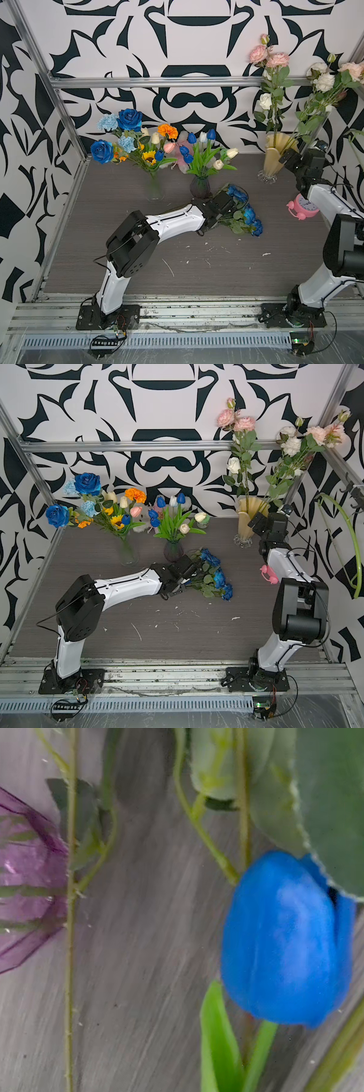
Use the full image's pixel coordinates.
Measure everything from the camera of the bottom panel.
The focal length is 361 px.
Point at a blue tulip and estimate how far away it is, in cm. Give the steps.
Pixel: (288, 941)
Opposite edges: (277, 1024), (300, 858)
Size in the image = sqrt((300 - 277)**2 + (1024 - 858)**2) = 168 px
Actual size ~ 3.9 cm
Distance = focal length * actual size / size in the image = 361 * 3.9 / 168 = 8.4 cm
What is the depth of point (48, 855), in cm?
17.7
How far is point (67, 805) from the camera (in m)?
0.175
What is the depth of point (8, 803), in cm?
16.5
